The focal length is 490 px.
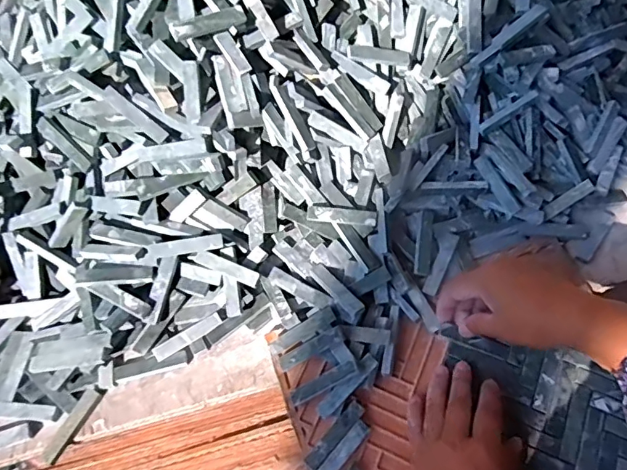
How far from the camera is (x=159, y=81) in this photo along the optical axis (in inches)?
16.80

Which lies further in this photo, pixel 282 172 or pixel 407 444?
pixel 282 172

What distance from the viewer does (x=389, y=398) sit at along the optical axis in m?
0.414

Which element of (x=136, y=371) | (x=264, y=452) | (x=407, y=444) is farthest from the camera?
(x=264, y=452)

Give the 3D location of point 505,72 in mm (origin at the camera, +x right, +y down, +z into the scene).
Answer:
(188, -158, 469)

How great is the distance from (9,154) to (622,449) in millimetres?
584

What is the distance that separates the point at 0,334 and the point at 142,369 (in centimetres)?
13.1

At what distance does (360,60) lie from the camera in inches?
18.47

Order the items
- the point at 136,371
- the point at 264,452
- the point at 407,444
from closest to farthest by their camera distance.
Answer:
the point at 407,444 → the point at 136,371 → the point at 264,452

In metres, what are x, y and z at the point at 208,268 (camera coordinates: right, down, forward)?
(-0.093, 0.031, 0.447)

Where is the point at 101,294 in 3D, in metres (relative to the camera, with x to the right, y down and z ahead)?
(-0.180, 0.051, 0.432)

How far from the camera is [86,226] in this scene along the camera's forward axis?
459mm

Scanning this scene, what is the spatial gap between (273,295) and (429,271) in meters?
0.147

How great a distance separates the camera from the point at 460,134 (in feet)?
1.582

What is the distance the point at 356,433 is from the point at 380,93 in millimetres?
311

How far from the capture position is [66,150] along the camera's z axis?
1.480 ft

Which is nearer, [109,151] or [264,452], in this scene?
[109,151]

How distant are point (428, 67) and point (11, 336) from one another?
0.466m

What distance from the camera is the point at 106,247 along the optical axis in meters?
0.447

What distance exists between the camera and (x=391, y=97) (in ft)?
1.551

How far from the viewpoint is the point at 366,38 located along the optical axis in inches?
18.79

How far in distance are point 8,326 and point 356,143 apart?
0.357 m
